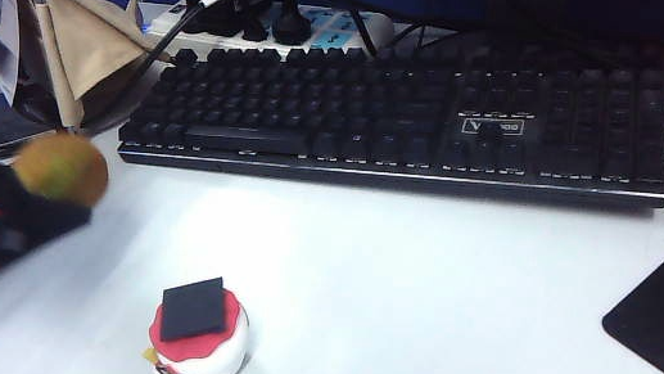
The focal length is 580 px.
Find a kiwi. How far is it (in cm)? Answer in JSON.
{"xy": [64, 170], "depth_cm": 35.6}
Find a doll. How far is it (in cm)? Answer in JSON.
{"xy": [198, 338], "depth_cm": 31.8}
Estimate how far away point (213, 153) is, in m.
0.487
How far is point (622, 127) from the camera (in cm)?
38.6
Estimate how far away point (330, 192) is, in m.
0.460
